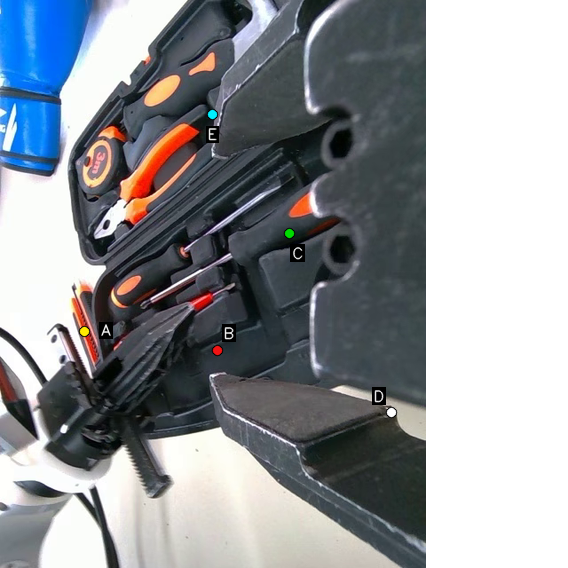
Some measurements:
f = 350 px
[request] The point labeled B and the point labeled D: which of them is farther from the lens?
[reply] The point labeled B.
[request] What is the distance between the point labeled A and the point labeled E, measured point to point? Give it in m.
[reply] 0.189 metres.
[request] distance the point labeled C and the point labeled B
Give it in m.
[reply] 0.073 metres.
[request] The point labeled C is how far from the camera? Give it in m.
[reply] 0.151 metres.
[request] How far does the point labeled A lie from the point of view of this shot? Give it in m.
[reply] 0.283 metres.
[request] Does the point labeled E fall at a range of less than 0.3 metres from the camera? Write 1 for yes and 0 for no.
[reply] 1
